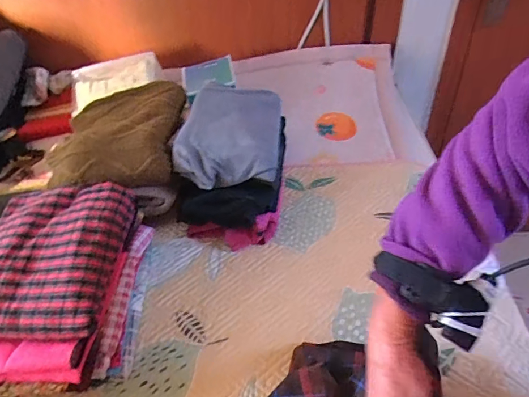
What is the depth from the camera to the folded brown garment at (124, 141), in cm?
76.6
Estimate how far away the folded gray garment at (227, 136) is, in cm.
76.2
